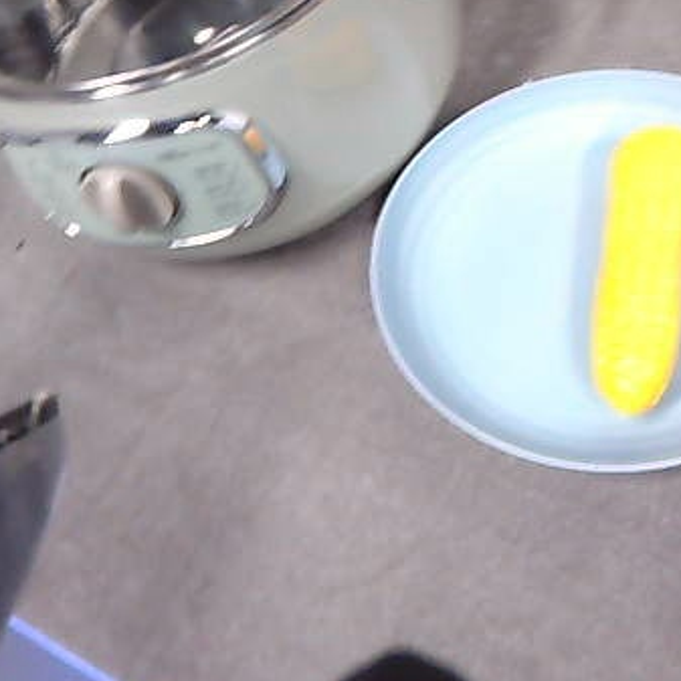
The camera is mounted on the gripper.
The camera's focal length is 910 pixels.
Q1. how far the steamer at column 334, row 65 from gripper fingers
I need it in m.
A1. Roughly 0.261 metres.

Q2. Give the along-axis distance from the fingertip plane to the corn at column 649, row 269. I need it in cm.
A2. The corn at column 649, row 269 is 22.1 centimetres ahead.

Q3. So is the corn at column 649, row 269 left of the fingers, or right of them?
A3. Should be right.

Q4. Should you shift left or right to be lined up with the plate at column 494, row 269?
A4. right

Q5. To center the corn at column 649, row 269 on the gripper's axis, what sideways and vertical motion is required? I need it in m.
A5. To line the gripper up with the corn at column 649, row 269 in its own frame, it should move 0.105 metres right and 0.070 metres down.

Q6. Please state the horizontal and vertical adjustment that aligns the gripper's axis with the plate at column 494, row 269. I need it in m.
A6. The gripper should go 0.049 metres right and 0.090 metres down.

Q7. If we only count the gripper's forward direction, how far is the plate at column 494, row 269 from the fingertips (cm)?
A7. 26.9 centimetres in the pointing direction.

